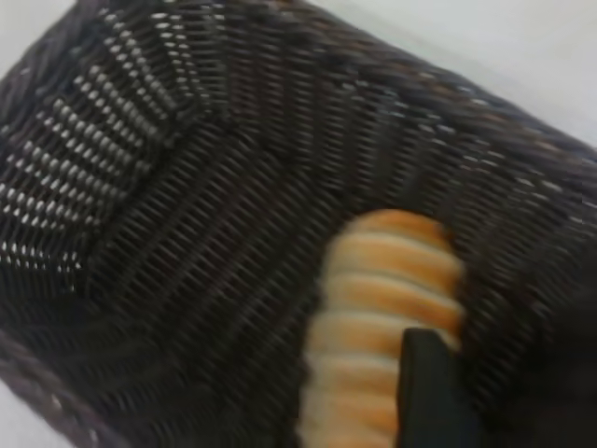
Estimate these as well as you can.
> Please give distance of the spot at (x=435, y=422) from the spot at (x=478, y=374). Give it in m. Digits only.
0.220
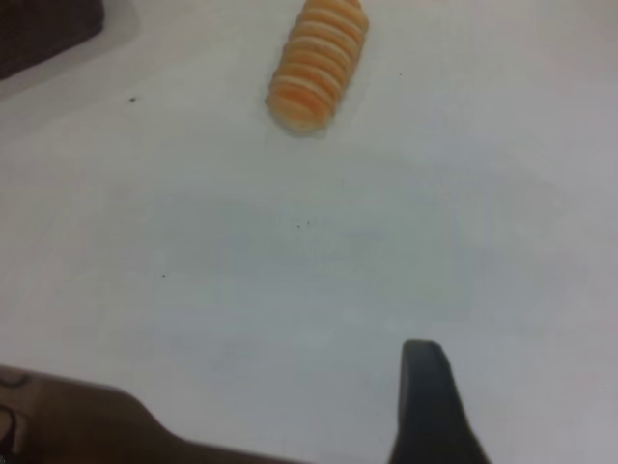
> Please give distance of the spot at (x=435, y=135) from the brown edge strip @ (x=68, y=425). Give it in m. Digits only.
0.369
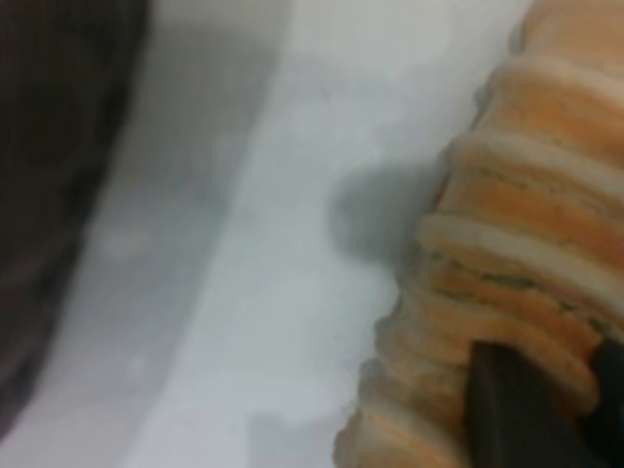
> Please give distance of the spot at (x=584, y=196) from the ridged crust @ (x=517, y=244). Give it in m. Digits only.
0.017
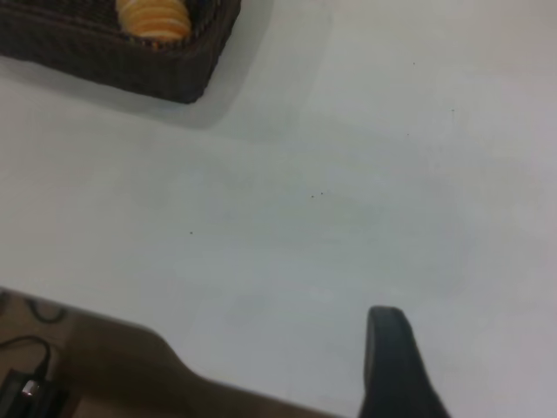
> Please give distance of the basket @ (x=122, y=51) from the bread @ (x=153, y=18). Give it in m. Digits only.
0.050
